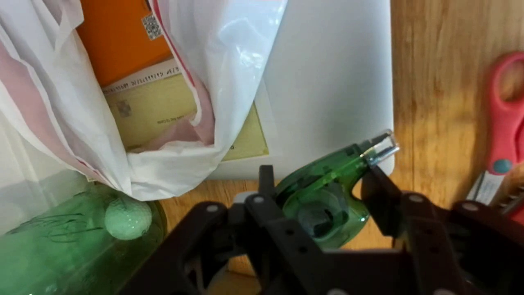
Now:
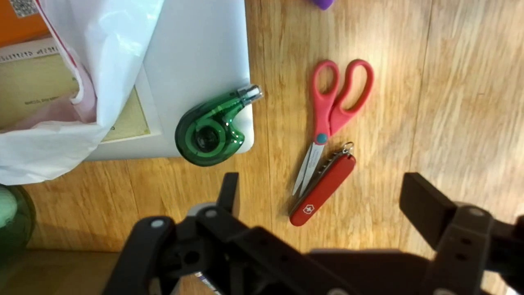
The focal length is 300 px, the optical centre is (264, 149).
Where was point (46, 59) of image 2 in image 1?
[174, 78]
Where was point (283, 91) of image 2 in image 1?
[439, 100]
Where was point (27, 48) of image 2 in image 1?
[159, 69]
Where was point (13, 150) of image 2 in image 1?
[146, 169]
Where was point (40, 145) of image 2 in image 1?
[166, 165]
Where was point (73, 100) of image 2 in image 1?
[192, 122]
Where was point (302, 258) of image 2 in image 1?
on the gripper
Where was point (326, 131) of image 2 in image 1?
[510, 155]
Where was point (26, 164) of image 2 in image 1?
[157, 180]
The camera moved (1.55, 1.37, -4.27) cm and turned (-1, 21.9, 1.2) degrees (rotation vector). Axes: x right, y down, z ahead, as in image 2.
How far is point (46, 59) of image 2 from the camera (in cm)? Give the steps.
Match in image 1: (174, 78)
Lens distortion: small
With the camera's turn undone = (174, 78) rotated by (1, -21.9, -1.2) degrees = (22, 59)
Shift in x = 22 − 46 = -24 px
Pixels from centre = 22 − 264 = -242 px
Depth = (focal length × move right − pixels from centre × move ahead) / shift = (300 × 1.55 − (-242) × (-4.27)) / (-24) = (465 − 1033.34) / (-24) = -568.34 / (-24) = 23.7 cm
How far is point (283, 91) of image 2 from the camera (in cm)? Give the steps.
Match in image 1: (439, 100)
Lens distortion: small
With the camera's turn undone = (439, 100) rotated by (1, -21.9, -1.2) degrees = (307, 99)
Shift in x = 307 − 283 = 24 px
Pixels from centre = 307 − 264 = 43 px
Depth = (focal length × move right − pixels from centre × move ahead) / shift = (300 × 1.55 − 43 × (-4.27)) / 24 = (465 − (-183.61)) / 24 = 648.61 / 24 = 27.0 cm
